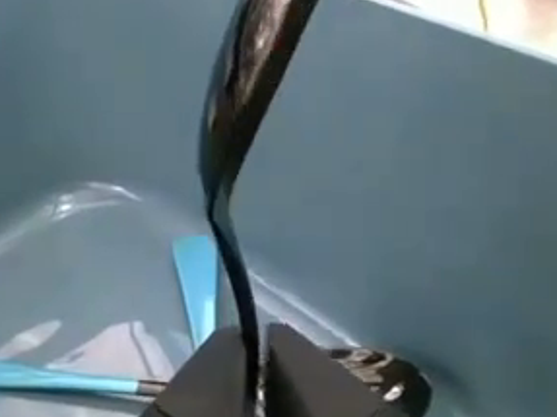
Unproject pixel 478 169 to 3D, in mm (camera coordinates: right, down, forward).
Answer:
(51, -10, 175)

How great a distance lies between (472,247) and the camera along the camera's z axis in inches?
7.31

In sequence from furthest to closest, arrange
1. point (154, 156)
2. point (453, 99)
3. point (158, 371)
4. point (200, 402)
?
point (154, 156) → point (158, 371) → point (453, 99) → point (200, 402)

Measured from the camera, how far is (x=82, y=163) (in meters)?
0.285

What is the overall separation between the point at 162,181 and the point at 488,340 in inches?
5.76

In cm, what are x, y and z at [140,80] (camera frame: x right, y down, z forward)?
(-5.6, -5.1, 25.0)

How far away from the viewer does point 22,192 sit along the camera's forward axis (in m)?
0.272

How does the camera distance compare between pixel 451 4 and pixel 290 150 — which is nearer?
pixel 290 150

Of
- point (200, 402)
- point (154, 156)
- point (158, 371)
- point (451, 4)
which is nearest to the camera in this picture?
point (200, 402)

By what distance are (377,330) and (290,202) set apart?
5.5cm

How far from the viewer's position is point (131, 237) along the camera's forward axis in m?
0.265

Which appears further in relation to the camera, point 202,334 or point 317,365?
point 202,334

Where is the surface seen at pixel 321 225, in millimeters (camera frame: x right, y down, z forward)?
(14, 6, 226)

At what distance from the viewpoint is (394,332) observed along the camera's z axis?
0.220m

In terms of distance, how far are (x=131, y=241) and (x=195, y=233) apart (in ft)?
0.091

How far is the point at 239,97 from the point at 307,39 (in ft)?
0.401

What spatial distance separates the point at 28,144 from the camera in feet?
0.880

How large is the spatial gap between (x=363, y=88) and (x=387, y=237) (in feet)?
0.160

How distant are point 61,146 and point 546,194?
0.663 feet

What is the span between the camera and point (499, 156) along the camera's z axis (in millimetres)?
169

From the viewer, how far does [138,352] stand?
221mm

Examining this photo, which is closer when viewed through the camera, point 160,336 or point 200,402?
point 200,402

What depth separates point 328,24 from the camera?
18.6 cm
